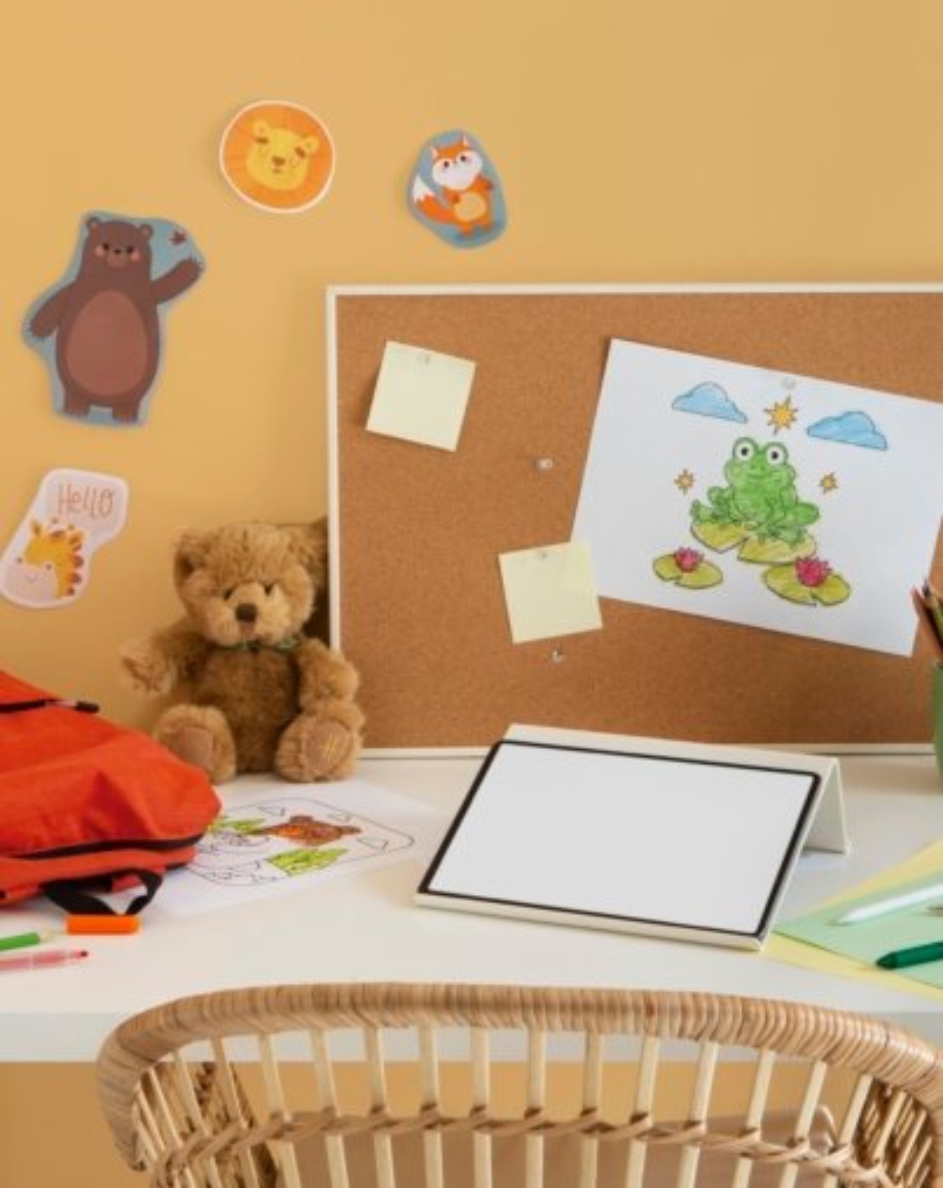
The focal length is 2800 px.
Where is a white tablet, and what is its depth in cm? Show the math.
Pixel: (628, 843)
Opposite edges: (445, 843), (801, 843)
Size in pixels = 801 - 445 = 356 px
True size: about 26.0 cm
Depth = focal length * true size / size in pixels = 2800 * 26.0 / 356 = 204.5 cm
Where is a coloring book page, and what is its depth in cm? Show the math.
Pixel: (298, 840)
Opposite edges: (167, 878), (445, 814)
Size in pixels = sqrt((445 - 167)^2 + (878 - 814)^2) = 285 px
True size: about 22.0 cm
Depth = focal length * true size / size in pixels = 2800 * 22.0 / 285 = 216.1 cm
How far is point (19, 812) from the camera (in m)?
2.035
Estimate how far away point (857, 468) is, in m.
2.360
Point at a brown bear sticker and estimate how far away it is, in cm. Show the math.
Pixel: (111, 314)
Opposite edges: (73, 415), (148, 220)
Size in pixels = sqrt((148 - 73)^2 + (415 - 220)^2) = 209 px
True size: about 17.7 cm
Depth = focal length * true size / size in pixels = 2800 * 17.7 / 209 = 237.1 cm
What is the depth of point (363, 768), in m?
2.370
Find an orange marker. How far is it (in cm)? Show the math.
Pixel: (101, 924)
Opposite edges: (66, 924), (139, 924)
Size in pixels = 139 - 66 = 73 px
True size: about 5.1 cm
Depth = focal length * true size / size in pixels = 2800 * 5.1 / 73 = 195.6 cm
